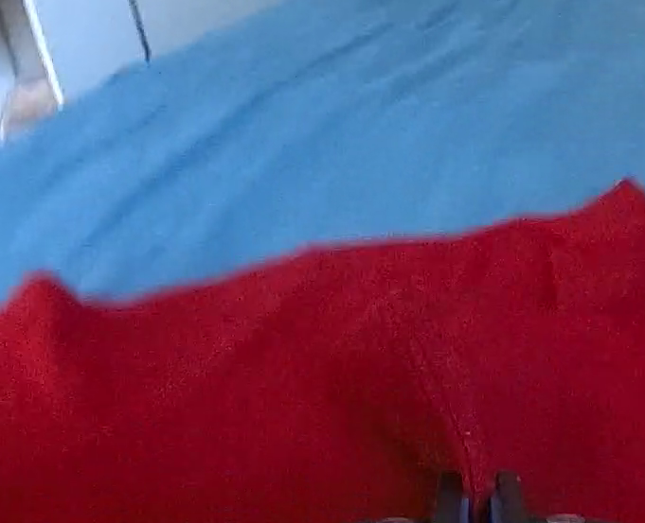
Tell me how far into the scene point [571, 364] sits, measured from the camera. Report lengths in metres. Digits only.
0.159
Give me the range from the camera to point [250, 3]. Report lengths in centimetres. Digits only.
130.5
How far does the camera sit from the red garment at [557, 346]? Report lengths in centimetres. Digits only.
16.5
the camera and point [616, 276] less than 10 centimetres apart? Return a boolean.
false
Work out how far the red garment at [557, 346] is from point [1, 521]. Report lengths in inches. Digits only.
6.4
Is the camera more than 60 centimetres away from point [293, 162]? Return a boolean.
false
